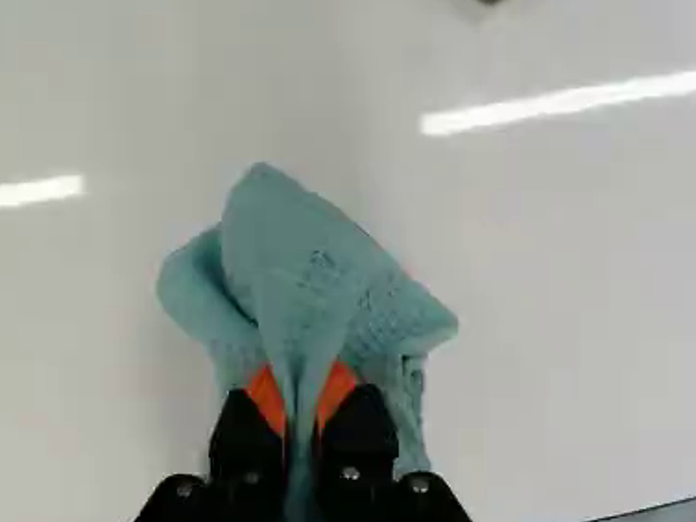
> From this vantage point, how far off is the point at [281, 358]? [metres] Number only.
0.168
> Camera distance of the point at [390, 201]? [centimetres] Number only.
36.0
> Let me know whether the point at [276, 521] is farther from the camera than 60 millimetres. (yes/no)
Yes
